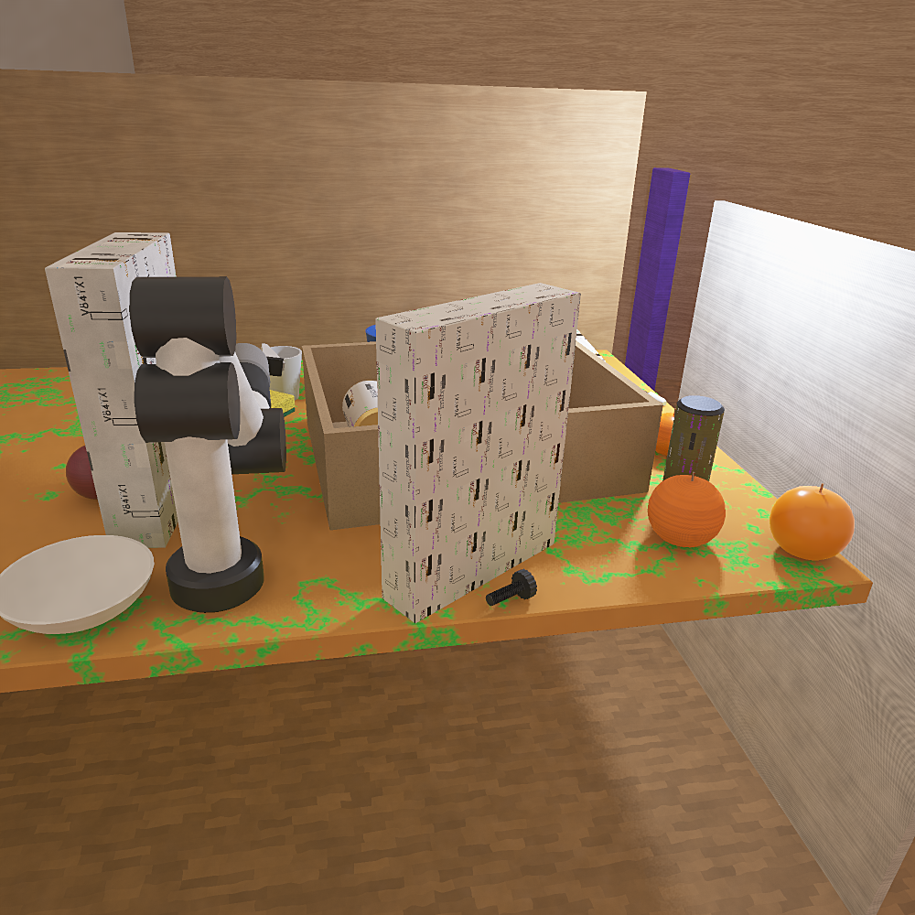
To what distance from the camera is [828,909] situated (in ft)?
3.560

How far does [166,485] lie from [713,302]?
105.1 centimetres

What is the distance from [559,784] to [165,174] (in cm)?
122.6

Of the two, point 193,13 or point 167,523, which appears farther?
point 193,13

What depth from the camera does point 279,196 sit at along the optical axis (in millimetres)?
1180

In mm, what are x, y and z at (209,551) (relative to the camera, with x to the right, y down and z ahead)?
(-229, 87, 659)

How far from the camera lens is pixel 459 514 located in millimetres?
655

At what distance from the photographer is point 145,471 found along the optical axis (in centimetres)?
72.1

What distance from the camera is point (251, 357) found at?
851 mm

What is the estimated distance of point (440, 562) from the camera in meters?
0.660

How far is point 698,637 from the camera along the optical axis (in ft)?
4.897

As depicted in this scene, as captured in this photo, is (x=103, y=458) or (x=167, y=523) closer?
(x=103, y=458)

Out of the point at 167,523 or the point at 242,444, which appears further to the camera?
the point at 167,523

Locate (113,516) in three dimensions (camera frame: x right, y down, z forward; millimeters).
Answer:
(-358, 61, 741)

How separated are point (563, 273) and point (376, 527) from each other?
0.727 meters

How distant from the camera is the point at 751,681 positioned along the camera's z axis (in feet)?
4.291

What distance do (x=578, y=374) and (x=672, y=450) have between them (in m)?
0.244

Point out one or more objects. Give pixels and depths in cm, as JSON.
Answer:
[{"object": "box", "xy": [110, 379], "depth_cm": 67.5}, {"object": "can", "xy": [694, 436], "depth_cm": 81.3}]
